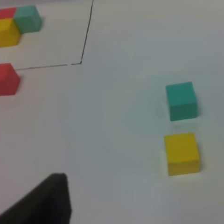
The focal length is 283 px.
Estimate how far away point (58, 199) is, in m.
0.105
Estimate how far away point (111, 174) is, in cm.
36.7
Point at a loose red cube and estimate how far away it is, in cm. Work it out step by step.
Location: (5, 79)
Opposite edges: (7, 63), (7, 95)
Size in pixels = 95 - 63 = 32 px
True size: about 5.0 cm
Depth = focal length * true size / size in pixels = 283 * 5.0 / 32 = 44.2 cm
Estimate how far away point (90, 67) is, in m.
0.489
